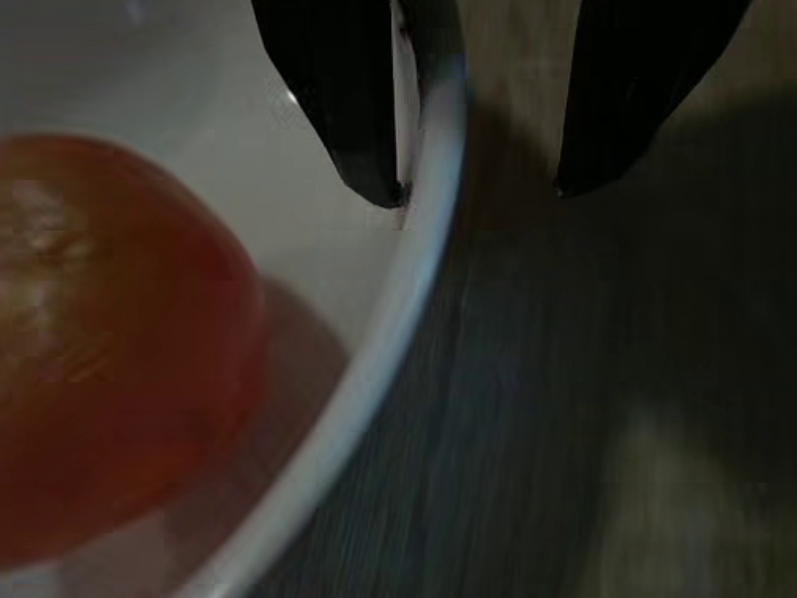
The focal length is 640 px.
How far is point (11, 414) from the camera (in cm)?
7.4
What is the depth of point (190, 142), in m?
0.14
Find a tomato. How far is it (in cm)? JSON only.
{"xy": [62, 352], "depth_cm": 7.6}
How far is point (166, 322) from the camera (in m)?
0.09
